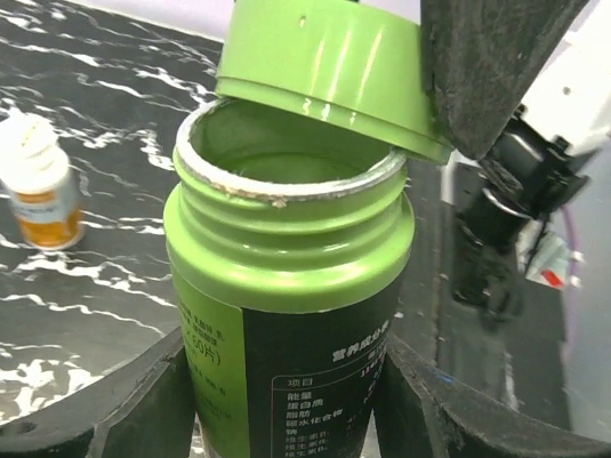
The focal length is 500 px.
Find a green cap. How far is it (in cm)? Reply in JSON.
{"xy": [322, 56], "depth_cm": 7.5}
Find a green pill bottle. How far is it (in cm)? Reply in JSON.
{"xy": [288, 217], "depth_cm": 7.8}
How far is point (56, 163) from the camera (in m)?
0.370
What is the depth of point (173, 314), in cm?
41.2
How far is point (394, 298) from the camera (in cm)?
10.0
